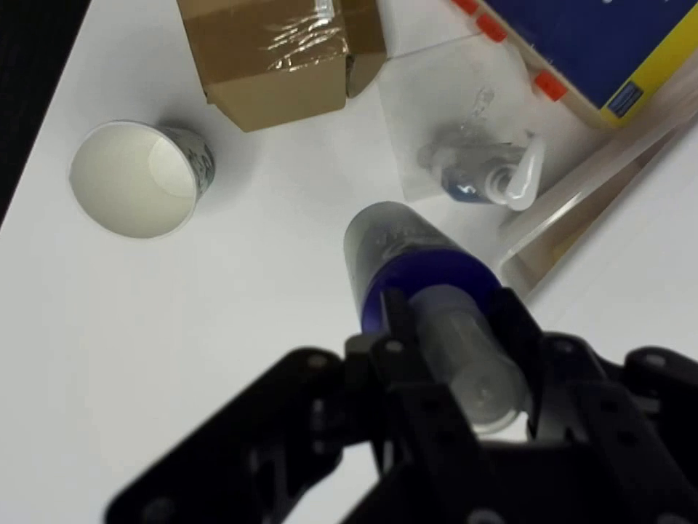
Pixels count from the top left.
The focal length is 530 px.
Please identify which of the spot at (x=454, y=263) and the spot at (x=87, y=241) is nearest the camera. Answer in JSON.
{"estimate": "spot at (x=454, y=263)"}
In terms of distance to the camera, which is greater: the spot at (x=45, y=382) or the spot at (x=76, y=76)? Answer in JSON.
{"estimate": "spot at (x=45, y=382)"}
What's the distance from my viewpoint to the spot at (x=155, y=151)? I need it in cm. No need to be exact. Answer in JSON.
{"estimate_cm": 47}
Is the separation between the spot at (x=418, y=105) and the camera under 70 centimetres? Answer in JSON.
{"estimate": true}
